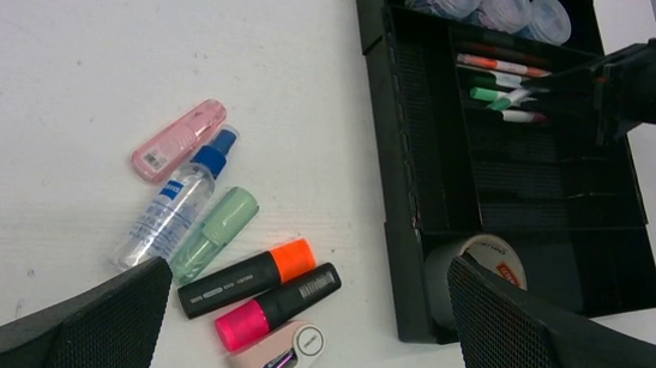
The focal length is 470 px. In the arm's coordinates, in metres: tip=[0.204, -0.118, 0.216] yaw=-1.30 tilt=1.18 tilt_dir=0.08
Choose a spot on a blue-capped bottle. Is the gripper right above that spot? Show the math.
Blue-capped bottle: pixel (155, 235)
Spot straight below the gripper: (188, 327)
Offset right in the picture ~ -0.031 m
Offset up in the picture ~ 0.056 m
Picture right, in the arm's axes = (cos(yaw), sin(yaw)) = (cos(-1.30), sin(-1.30)) = (0.267, -0.964)
Picture up, in the arm's axes = (-sin(yaw), cos(yaw)) = (0.964, 0.267)
Move = offset right * picture right + offset up * picture up = -0.031 * (0.267, -0.964) + 0.056 * (0.964, 0.267) = (0.046, 0.045) m
Target = tip + move = (0.204, -0.118) + (0.046, 0.045) = (0.250, -0.073) m
Distance to move = sqrt(0.046**2 + 0.045**2) = 0.064 m
Lined up (within 0.02 m)? 0.064 >= 0.02, so no
